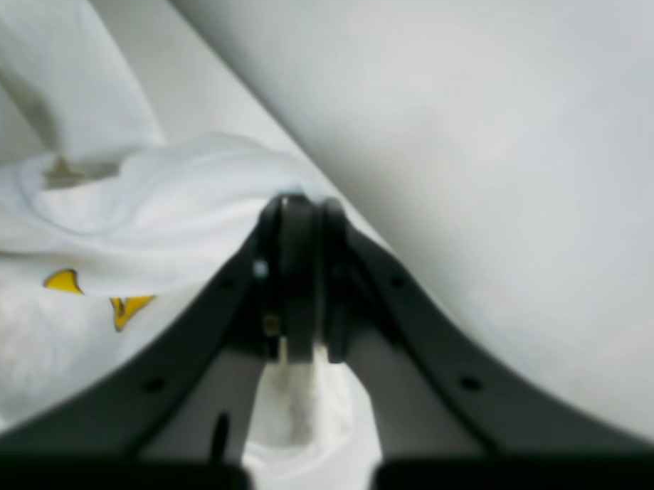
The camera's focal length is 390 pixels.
<question>Estimate how far from the lens the spot at (586, 37) is.
(A) 76.8 centimeters (B) 141.8 centimeters (C) 41.6 centimeters</question>
<answer>C</answer>
<question>Estimate how far from the lens the spot at (265, 45) is.
(A) 17.3 centimeters (B) 63.6 centimeters (C) 122.0 centimeters (D) 33.1 centimeters</question>
<answer>B</answer>
<question>Estimate how far from the lens the spot at (263, 252) is.
(A) 9.4 centimeters (B) 15.3 centimeters (C) 24.8 centimeters (D) 40.3 centimeters</question>
<answer>A</answer>
<question>Estimate how far from the lens the spot at (360, 70) is.
(A) 30.2 centimeters (B) 56.9 centimeters</question>
<answer>B</answer>
<question>Estimate how far from the lens the spot at (454, 42) is.
(A) 10.7 centimeters (B) 22.8 centimeters (C) 48.9 centimeters</question>
<answer>C</answer>
<question>Estimate how far from the lens the spot at (402, 40) is.
(A) 83.7 centimeters (B) 52.1 centimeters</question>
<answer>B</answer>
<question>Let me know whether the spot at (296, 104) is farther from the camera than 120 centimeters.
(A) No (B) Yes</question>
<answer>A</answer>
